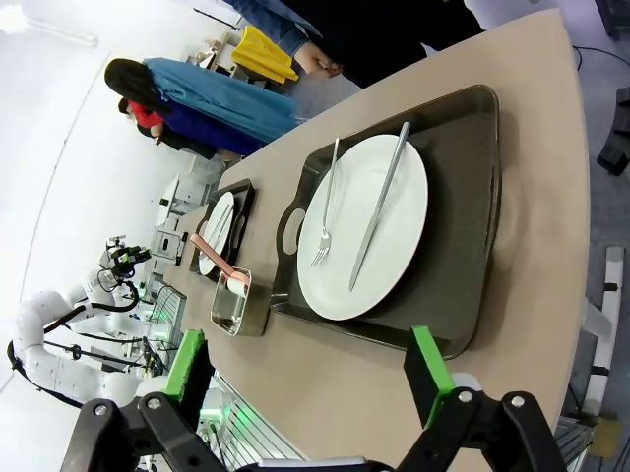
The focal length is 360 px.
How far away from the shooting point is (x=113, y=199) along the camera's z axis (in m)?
4.51

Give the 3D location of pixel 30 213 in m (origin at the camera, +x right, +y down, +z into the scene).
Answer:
(-3.870, -0.394, 3.714)

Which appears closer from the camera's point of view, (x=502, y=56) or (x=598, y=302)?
(x=502, y=56)

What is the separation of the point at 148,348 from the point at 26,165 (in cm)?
361.6

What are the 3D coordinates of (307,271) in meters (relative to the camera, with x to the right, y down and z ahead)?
(-0.013, 0.044, 0.538)

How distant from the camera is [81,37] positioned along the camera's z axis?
3.79 m

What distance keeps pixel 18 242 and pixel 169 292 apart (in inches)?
122.96

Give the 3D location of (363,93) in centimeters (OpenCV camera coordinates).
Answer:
(8.4, -26.5, 59.3)

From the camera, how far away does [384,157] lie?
461 millimetres

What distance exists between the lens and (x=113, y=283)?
3.674 ft

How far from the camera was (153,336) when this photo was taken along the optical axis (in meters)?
2.05

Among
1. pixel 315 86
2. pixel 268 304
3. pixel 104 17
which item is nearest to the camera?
pixel 268 304

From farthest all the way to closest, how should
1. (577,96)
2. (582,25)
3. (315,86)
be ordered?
(315,86), (582,25), (577,96)

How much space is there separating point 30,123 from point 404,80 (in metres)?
5.42

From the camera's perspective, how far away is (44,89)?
148.00 inches

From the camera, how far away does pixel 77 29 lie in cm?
369.5

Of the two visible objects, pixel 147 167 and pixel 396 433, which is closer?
pixel 396 433

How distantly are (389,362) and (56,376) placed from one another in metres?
0.92

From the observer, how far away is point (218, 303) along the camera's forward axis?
76.0cm

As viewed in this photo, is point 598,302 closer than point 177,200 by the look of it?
Yes

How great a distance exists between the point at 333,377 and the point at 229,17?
520.4 centimetres

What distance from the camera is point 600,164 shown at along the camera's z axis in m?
0.85

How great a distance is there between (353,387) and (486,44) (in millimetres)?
467
